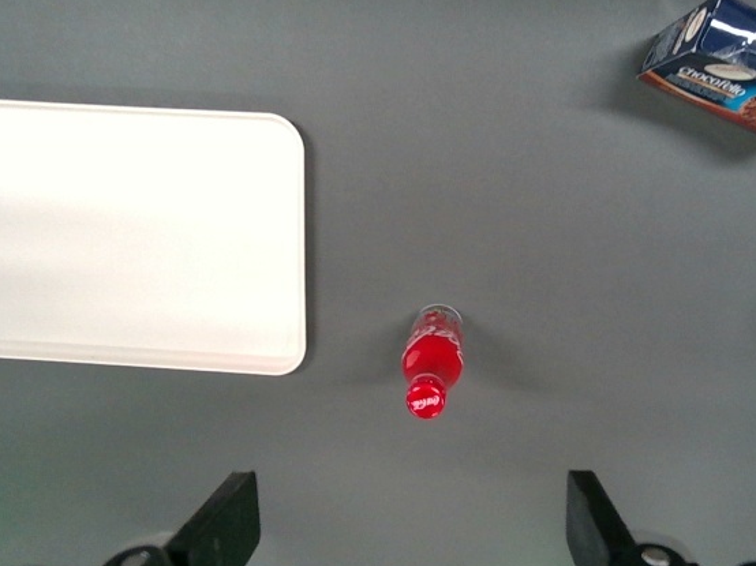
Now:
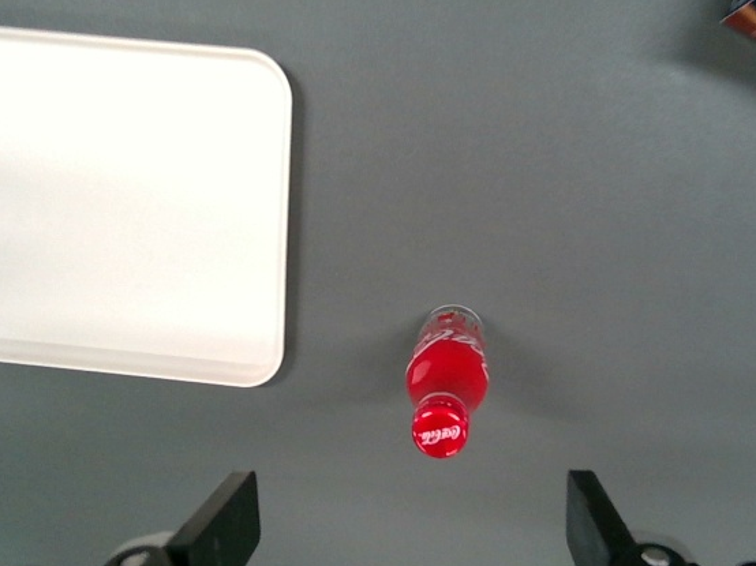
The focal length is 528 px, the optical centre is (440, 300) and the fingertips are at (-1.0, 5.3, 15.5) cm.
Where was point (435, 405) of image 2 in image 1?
[422, 382]
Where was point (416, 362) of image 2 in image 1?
[409, 351]
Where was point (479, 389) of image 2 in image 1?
[456, 370]
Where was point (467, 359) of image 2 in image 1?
[446, 348]
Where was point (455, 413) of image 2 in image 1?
[435, 388]
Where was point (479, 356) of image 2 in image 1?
[455, 346]
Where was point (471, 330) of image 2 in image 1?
[450, 325]
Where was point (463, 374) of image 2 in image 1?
[443, 360]
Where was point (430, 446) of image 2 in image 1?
[419, 411]
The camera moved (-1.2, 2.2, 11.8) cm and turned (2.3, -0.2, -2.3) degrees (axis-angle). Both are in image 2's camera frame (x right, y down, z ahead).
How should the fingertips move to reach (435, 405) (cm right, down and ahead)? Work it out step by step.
Same point in image 1: (422, 382)
Lens distortion: small
With the camera's turn undone = (422, 382) rotated by (-2.3, 0.2, 2.3) degrees = (420, 403)
Disparity in x = 420 - 435 = -15 px
Pixels from centre = 420 - 440 = -20 px
Depth = (focal length * move right - pixels from centre * move ahead) / disparity = (528 * (-1.2) - (-20) * 11.8) / (-15) = (-633.6 - (-236)) / (-15) = -397.6 / (-15) = 26.5 cm
Right of the camera = (x - centre x) * depth / focal length = (435 - 440) * 26.5 / 528 = -0.3 cm
Down from the camera = (y - centre y) * depth / focal length = (405 - 300) * 26.5 / 528 = 5.3 cm
From the fingertips = (right, down, depth) - fingertips = (-0.3, 5.3, 26.5) - (-1.0, 5.3, 15.5) = (0.7, 0.0, 11.0) cm
If I closed now, would that point be between the fingertips? no
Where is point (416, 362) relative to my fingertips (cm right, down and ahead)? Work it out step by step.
Same point in image 1: (409, 351)
Lens distortion: small
With the camera's turn undone = (409, 351) rotated by (-2.3, 0.2, 2.3) degrees = (408, 371)
Disparity in y = 371 - 362 = 9 px, too small to triangulate
Depth by eye: about 32.1 cm
Right of the camera = (x - centre x) * depth / focal length = (416 - 440) * 32.1 / 528 = -1.5 cm
Down from the camera = (y - centre y) * depth / focal length = (362 - 300) * 32.1 / 528 = 3.8 cm
From the fingertips = (right, down, depth) - fingertips = (-1.5, 3.8, 32.1) - (-1.0, 5.3, 15.5) = (-0.5, -1.5, 16.6) cm
If I closed now, would that point be between the fingertips? no
